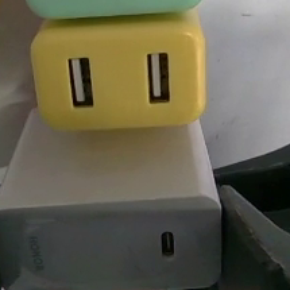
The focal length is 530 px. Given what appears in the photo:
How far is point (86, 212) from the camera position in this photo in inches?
4.71

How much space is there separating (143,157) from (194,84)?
0.086ft

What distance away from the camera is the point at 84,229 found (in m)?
0.121

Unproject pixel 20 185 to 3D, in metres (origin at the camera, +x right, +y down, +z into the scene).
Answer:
(-0.030, 0.010, 0.127)

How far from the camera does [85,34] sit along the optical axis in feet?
0.377

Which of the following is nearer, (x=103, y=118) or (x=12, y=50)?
(x=103, y=118)

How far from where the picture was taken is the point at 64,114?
12.3cm

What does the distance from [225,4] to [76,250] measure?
0.174 meters

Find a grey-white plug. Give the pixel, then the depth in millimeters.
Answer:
[107,211], 120 millimeters

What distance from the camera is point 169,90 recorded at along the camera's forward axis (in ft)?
0.400

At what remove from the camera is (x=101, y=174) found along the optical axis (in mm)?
130

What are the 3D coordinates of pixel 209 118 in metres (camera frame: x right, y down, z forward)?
(0.034, -0.014, 0.274)

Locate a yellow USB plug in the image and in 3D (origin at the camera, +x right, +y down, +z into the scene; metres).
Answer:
[118, 73], at (-0.006, -0.016, 0.118)

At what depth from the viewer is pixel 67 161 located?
0.136 meters

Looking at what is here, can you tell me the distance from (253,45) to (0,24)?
0.164 metres

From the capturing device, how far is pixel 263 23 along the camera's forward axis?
292 millimetres

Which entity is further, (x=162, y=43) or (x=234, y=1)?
(x=234, y=1)

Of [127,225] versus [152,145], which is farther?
[152,145]
